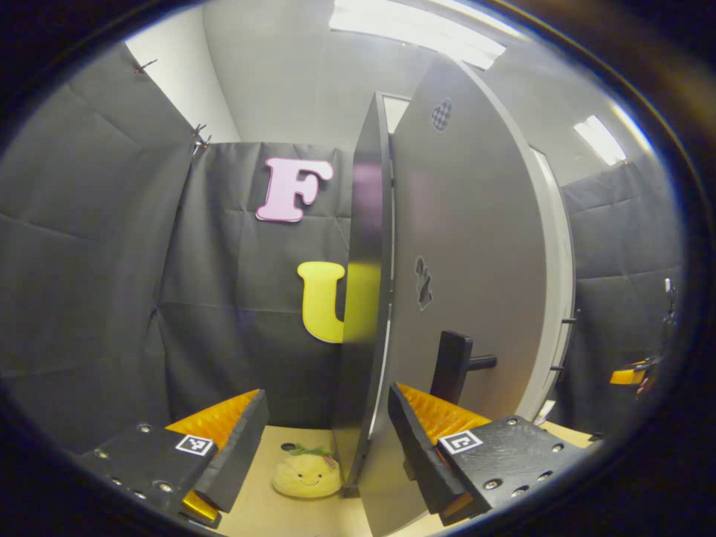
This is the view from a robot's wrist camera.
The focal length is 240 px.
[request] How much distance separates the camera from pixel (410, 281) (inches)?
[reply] 13
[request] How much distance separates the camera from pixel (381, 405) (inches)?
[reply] 14
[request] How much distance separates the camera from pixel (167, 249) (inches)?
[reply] 26
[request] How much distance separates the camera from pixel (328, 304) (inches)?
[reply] 32
